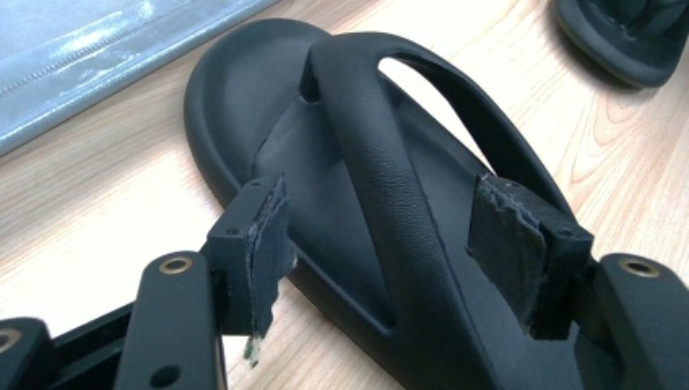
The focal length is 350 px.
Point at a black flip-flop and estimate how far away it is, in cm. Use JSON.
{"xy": [298, 111], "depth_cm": 18.1}
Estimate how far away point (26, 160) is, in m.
0.16
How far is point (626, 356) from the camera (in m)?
0.05
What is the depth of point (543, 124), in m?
0.24
